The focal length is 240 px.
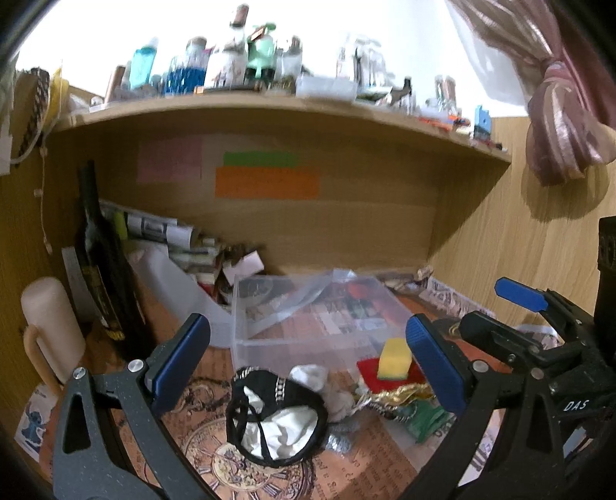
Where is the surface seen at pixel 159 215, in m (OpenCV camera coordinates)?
(-0.306, -0.067, 0.415)

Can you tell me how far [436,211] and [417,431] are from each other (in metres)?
0.512

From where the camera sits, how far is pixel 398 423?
8.05 inches

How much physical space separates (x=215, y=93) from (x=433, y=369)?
0.939 feet

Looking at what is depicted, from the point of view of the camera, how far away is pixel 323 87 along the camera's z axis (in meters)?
0.203

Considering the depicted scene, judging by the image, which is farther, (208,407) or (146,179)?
(146,179)

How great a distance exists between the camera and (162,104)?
7.21 inches

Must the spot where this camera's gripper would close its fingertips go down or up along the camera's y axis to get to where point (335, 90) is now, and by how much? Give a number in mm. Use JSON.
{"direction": "up", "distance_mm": 199}

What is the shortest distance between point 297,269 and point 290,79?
38.1cm

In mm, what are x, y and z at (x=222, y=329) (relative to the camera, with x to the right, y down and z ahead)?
(-141, 133, 356)

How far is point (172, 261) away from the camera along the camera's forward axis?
0.323 metres

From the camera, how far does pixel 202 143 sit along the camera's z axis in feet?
1.286

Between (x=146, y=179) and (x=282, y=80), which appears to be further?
(x=146, y=179)

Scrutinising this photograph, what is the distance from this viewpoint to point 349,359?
29.1 cm

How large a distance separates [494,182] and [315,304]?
17.52 inches

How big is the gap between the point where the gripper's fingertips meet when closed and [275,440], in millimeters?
151

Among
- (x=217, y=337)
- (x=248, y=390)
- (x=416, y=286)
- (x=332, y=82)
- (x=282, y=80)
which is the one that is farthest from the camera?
(x=416, y=286)

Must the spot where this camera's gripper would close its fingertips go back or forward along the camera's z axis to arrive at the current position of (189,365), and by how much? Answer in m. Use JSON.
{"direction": "back", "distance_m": 0.052}

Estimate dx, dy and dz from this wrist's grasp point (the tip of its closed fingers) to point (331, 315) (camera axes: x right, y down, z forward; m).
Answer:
(0.044, 0.092, 0.302)

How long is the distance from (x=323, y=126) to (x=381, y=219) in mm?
278

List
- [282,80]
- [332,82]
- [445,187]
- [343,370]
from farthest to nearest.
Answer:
[445,187] → [343,370] → [282,80] → [332,82]

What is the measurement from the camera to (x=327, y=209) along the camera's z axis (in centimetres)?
49.2

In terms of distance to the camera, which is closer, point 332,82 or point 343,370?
point 332,82

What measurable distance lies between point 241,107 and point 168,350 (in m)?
0.237

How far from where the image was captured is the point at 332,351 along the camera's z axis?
0.275 metres

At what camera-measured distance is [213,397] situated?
23.0 centimetres

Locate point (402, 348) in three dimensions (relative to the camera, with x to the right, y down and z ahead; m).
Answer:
(0.112, 0.119, 0.246)
